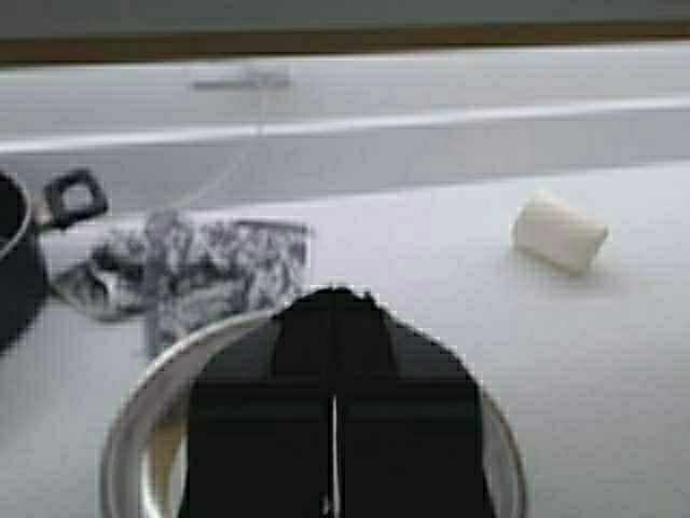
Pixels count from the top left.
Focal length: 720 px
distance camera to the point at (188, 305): 65.8 cm.
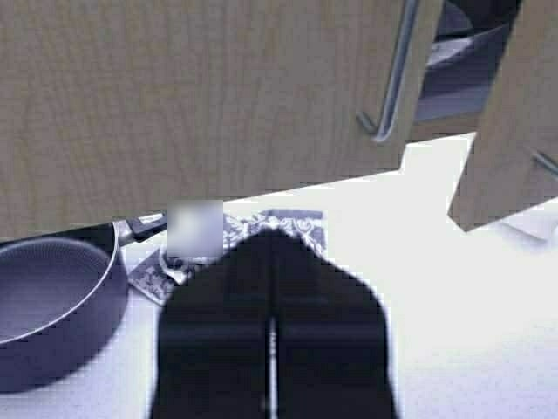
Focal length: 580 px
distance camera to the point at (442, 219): 78.7 cm.
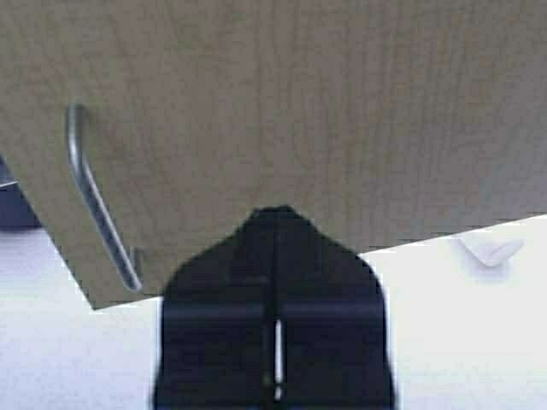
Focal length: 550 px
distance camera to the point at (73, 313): 65.2 cm.
